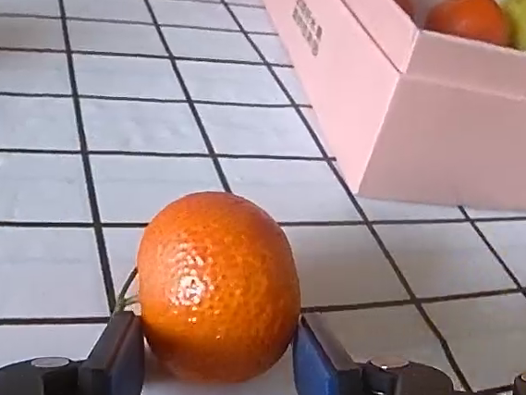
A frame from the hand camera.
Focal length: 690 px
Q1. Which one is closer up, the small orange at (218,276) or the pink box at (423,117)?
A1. small orange

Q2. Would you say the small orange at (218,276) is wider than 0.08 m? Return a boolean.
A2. False

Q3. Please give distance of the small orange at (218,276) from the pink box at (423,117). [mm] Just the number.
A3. 130

